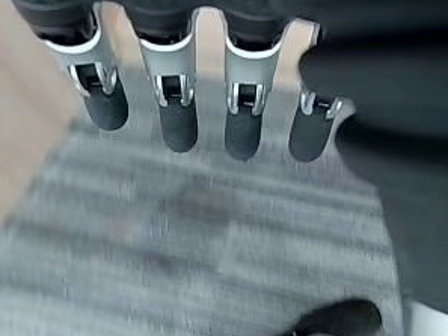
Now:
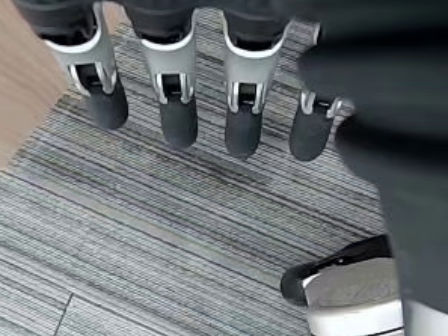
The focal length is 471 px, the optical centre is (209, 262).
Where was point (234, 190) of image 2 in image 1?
[183, 278]
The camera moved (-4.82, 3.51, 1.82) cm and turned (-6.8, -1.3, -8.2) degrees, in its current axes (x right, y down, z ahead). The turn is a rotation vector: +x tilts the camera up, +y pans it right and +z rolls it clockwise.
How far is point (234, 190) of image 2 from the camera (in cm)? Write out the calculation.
Same point in image 1: (183, 278)
Lens distortion: small
With the camera's turn undone = (183, 278) rotated by (6.8, 1.3, 8.2) degrees = (196, 219)
Shift in x = 196 − 234 = -38 px
Pixels from centre = 196 − 209 = -13 px
Depth = (focal length × move right − pixels from centre × move ahead) / shift = (471 × (-4.82) − (-13) × 1.82) / (-38) = (-2270.22 − (-23.66)) / (-38) = -2246.56 / (-38) = 59.1 cm
